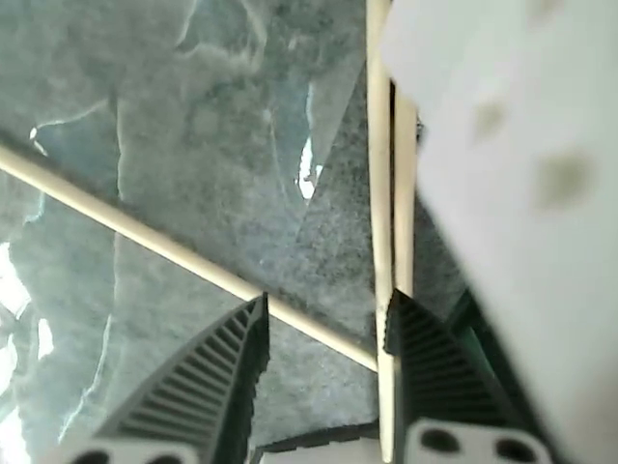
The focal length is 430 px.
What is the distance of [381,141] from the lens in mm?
122

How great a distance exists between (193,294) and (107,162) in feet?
0.182

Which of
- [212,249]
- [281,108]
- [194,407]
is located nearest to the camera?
[194,407]

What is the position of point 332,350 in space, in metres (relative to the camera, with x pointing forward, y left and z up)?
(0.175, -0.010, -0.047)

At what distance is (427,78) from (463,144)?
0.021 meters

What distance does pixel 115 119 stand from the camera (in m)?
0.123

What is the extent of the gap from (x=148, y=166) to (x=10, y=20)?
4.8cm

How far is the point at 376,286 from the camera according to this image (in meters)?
0.154

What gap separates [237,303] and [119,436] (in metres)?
0.084

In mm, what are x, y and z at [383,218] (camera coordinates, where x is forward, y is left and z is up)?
(136, -24, 5)

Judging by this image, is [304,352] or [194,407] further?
[304,352]

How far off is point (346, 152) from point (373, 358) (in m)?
0.091

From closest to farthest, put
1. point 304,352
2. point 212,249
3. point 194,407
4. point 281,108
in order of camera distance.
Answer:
point 194,407 → point 281,108 → point 212,249 → point 304,352

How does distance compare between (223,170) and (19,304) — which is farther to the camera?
(19,304)

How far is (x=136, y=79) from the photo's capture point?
0.381 ft

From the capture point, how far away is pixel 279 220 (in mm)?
140

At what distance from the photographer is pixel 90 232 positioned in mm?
146

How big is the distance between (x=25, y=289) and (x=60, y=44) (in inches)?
3.79

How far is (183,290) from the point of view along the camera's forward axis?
0.160 m

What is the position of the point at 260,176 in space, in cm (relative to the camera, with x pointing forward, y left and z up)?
(13.1, 1.4, 1.7)

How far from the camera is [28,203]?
141 mm

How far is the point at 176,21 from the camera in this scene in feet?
0.350

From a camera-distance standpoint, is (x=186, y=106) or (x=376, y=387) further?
(x=376, y=387)
